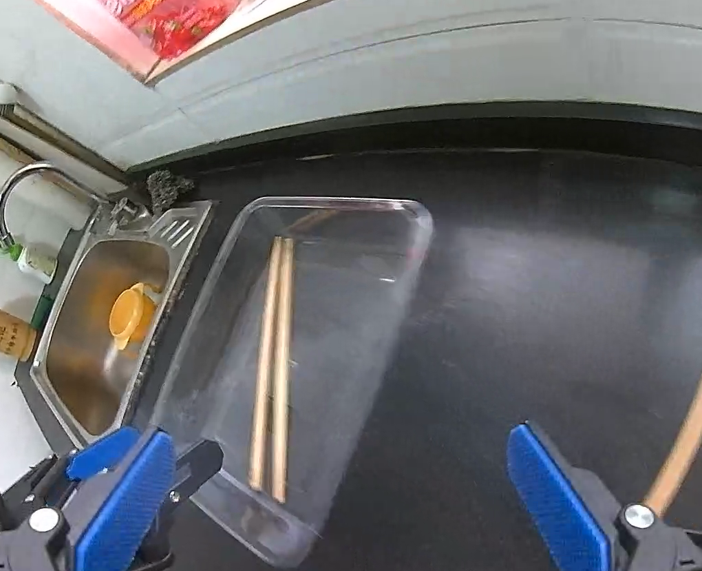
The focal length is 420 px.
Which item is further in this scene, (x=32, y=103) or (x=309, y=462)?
(x=32, y=103)

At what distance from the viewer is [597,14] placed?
7.50 inches

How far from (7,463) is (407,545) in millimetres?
1170

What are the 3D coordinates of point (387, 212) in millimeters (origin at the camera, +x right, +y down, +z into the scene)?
(28, -55, 313)

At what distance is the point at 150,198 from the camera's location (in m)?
0.62

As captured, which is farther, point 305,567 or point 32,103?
point 32,103

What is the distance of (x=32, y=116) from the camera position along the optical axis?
0.57m

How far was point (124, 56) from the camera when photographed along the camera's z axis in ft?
1.30

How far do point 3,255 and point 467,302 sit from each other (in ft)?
3.45

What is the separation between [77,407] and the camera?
1.941ft

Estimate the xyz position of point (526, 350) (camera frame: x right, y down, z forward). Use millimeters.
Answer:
(115, 41, 259)

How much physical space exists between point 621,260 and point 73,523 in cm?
31.1

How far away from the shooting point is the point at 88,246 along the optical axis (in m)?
0.77

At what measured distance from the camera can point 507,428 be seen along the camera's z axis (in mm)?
244

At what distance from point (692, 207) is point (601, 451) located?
0.604 ft

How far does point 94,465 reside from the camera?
0.21 m

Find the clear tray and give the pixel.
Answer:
[410, 249]

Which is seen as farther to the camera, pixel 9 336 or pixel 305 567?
pixel 9 336
